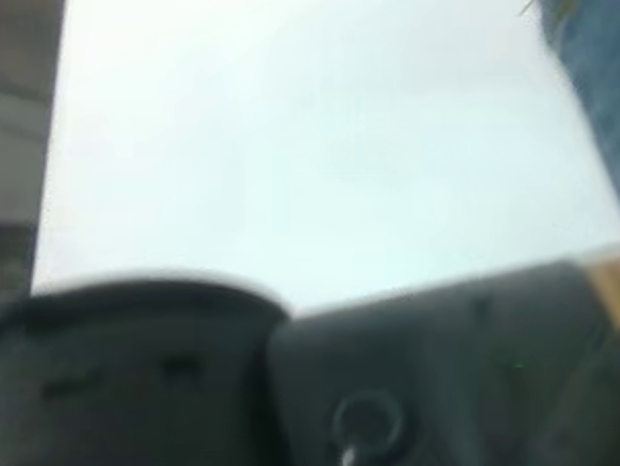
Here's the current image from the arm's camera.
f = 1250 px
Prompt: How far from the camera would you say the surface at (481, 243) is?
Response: I'd estimate 47.9 cm.

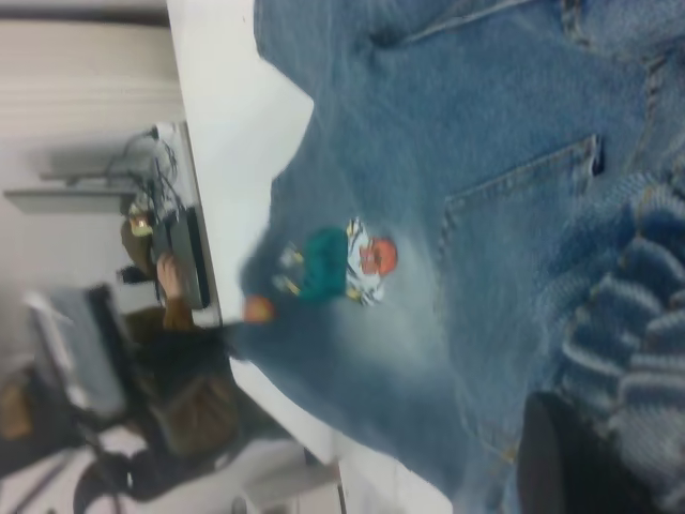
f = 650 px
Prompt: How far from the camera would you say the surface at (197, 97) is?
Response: I'd estimate 84.7 cm.

